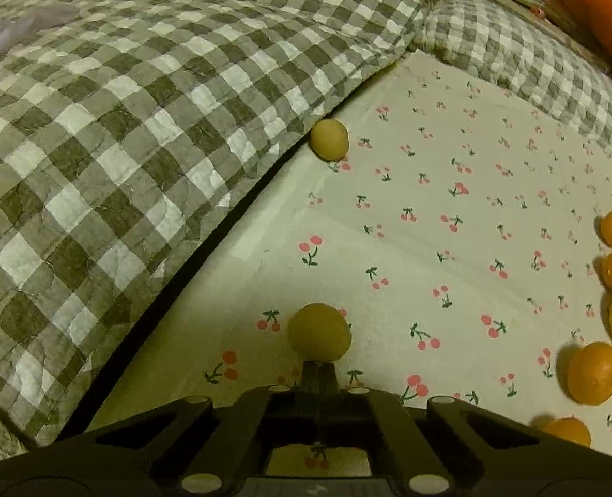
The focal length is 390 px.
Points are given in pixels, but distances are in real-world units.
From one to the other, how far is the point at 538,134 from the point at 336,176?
0.838 ft

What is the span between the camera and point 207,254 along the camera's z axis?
0.196 m

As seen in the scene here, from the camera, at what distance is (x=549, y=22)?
43.4cm

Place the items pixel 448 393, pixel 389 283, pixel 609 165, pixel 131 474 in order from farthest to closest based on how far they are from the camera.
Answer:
pixel 609 165
pixel 389 283
pixel 448 393
pixel 131 474

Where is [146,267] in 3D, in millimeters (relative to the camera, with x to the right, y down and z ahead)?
(-69, 7, 157)

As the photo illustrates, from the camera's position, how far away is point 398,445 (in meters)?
0.071

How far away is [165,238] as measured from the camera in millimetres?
165

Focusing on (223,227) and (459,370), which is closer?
(459,370)

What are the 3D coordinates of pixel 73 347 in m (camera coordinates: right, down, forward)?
(-0.092, 0.037, 0.129)

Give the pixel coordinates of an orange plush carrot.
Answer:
(607, 12)

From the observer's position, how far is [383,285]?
201 millimetres

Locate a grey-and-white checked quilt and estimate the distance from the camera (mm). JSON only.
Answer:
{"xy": [95, 146], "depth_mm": 151}

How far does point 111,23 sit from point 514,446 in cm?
30.2

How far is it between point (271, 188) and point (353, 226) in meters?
0.054

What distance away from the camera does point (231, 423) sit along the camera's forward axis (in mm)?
80

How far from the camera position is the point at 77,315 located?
13.2 cm

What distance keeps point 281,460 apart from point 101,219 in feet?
0.410

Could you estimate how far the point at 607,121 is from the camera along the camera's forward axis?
0.350m

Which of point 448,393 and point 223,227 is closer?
point 448,393
